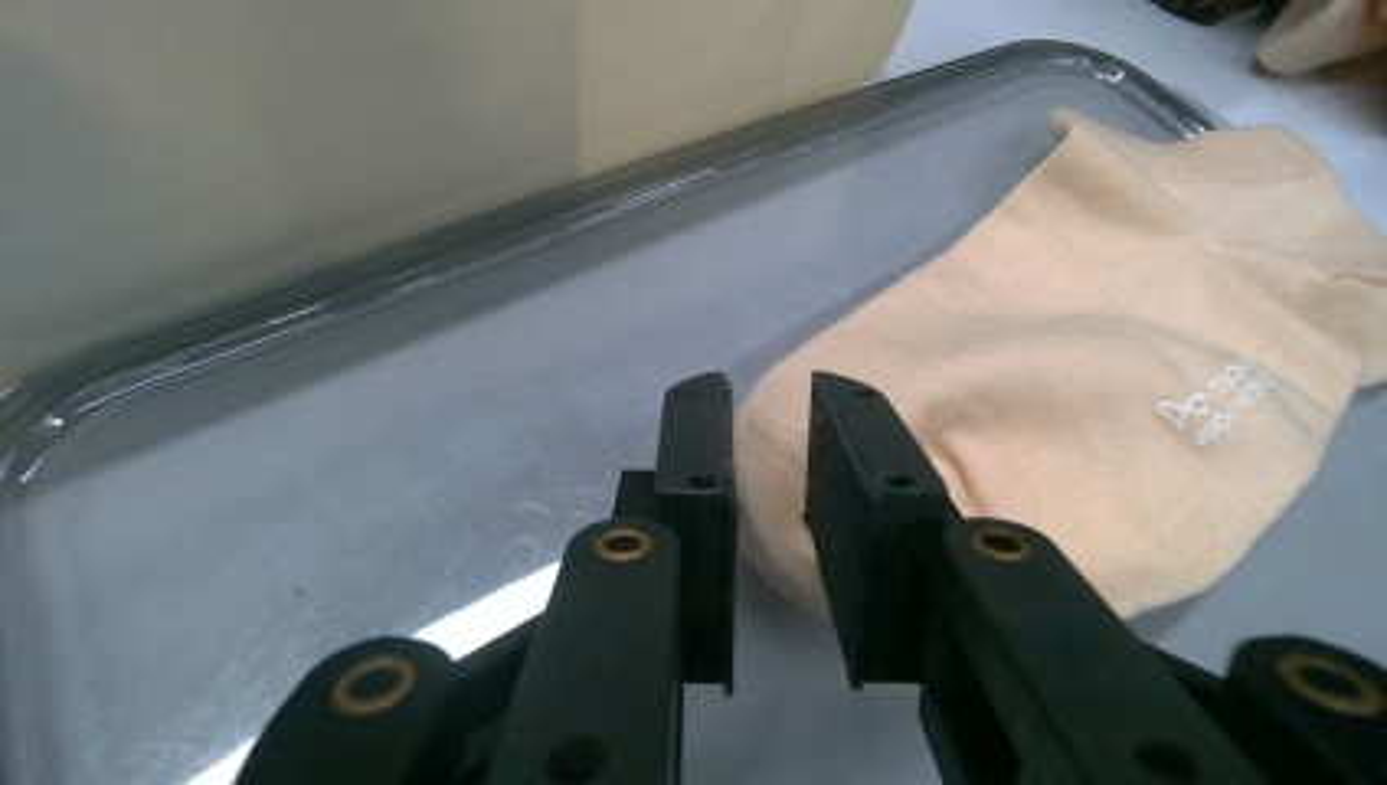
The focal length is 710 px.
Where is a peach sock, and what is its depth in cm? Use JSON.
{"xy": [1081, 341], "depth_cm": 12.4}
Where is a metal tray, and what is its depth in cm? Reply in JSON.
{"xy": [328, 439], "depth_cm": 12.9}
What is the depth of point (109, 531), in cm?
11.7
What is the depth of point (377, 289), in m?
0.15
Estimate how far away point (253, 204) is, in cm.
12.4
